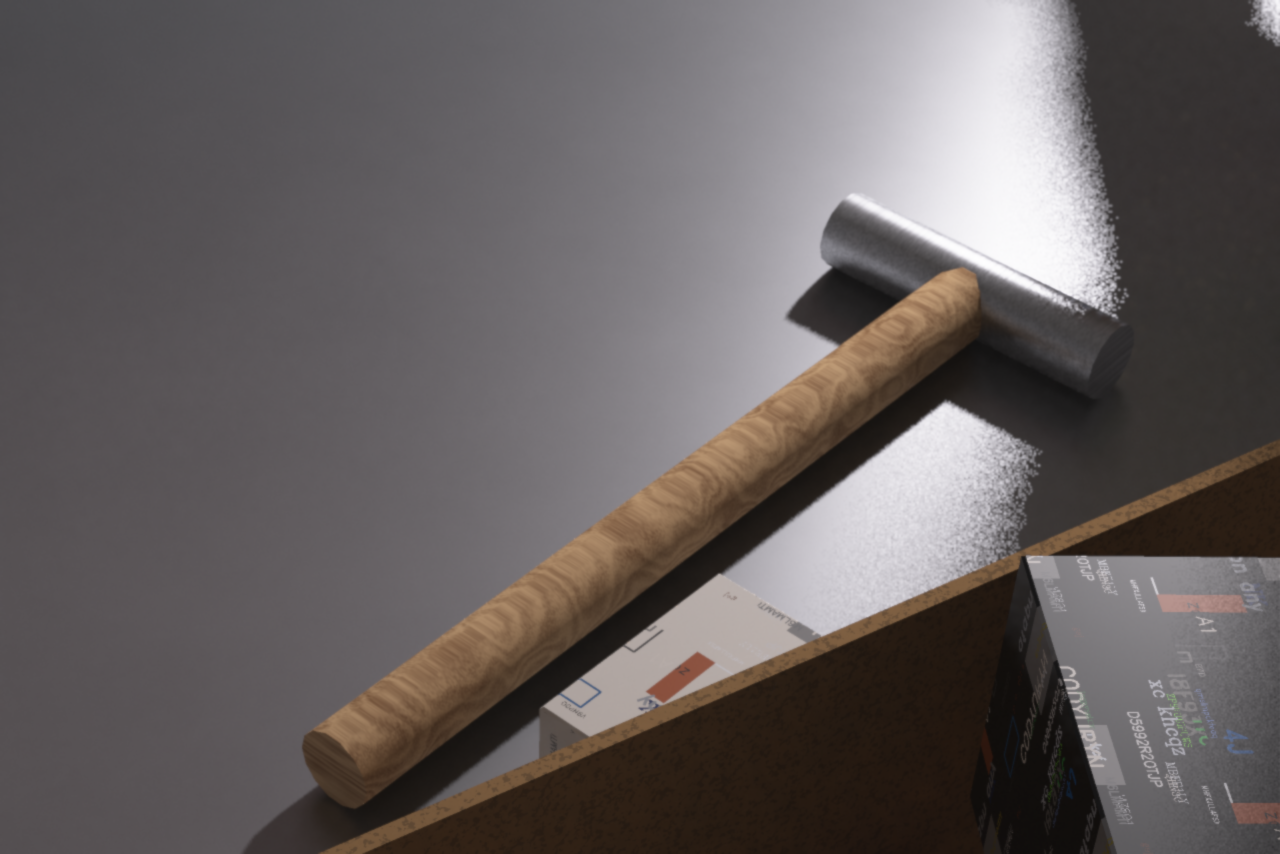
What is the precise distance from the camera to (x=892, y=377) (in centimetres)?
92.3

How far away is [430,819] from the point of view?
2.067 ft

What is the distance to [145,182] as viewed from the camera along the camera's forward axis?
3.371 ft

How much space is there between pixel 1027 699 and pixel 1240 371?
13.60 inches

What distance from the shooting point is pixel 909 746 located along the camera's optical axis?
0.718 metres

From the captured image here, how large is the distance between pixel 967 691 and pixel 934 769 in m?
0.025

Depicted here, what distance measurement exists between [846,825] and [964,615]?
65 mm

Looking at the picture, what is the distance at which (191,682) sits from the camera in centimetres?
83.1

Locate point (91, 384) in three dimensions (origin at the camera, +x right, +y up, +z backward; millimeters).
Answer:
(-178, 14, -937)

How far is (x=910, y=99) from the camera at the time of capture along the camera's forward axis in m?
1.087

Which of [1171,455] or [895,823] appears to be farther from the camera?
[1171,455]

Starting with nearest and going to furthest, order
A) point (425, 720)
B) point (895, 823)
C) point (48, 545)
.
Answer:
point (895, 823)
point (425, 720)
point (48, 545)

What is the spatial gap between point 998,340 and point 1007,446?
0.043 metres

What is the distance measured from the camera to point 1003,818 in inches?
26.20

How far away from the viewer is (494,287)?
38.80 inches

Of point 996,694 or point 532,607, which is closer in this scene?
point 996,694

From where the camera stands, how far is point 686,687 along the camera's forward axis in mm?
787

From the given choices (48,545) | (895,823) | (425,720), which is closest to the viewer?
(895,823)

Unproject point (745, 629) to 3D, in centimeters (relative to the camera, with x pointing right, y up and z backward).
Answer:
(2.9, -5.6, -80.6)

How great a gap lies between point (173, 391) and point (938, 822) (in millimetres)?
318

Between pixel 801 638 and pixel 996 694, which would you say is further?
pixel 801 638

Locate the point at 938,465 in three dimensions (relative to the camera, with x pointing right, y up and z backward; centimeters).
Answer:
(9.5, -1.2, -91.9)

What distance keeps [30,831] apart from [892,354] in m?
0.313
